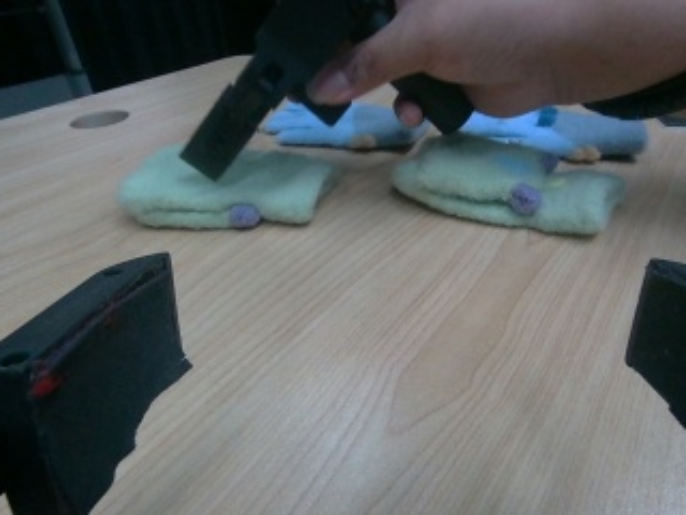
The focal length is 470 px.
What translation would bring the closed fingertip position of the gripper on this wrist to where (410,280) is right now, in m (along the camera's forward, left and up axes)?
(0.098, -0.017, -0.003)

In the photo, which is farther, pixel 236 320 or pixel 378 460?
pixel 236 320

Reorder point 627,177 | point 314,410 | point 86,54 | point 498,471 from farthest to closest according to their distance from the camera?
point 86,54 → point 627,177 → point 314,410 → point 498,471

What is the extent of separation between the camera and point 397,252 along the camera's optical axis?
22.9 centimetres

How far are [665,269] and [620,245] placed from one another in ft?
0.54

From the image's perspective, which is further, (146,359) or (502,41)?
(502,41)

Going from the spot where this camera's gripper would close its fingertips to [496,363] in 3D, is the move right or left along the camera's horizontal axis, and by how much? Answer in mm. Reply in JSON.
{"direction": "right", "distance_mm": 42}

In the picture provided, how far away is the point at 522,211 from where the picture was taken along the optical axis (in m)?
0.23

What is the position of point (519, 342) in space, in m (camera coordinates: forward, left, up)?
(0.176, -0.068, -0.033)

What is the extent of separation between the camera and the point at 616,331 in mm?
177

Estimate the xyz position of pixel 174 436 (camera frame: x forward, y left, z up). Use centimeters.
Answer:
(15.1, 5.4, -5.8)

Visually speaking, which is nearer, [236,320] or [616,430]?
[616,430]

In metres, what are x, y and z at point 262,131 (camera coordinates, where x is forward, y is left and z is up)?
(0.376, 0.064, 0.101)

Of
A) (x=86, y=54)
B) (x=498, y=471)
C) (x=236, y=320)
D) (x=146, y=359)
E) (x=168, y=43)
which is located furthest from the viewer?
(x=86, y=54)

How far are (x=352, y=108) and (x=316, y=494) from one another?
0.31 meters

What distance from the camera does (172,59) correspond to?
135.2 centimetres

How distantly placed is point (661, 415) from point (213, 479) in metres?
0.14

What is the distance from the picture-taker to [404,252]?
0.23m

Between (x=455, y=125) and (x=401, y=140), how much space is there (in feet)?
0.27

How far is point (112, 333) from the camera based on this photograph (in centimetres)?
7.2

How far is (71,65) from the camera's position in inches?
57.45

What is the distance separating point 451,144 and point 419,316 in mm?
122

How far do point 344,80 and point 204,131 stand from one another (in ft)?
0.25

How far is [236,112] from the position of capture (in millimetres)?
222

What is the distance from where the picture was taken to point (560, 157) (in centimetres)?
30.6

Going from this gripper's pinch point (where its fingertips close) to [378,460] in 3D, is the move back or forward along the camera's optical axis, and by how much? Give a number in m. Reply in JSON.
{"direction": "forward", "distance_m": 0.026}

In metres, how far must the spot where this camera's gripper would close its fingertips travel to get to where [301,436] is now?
0.07
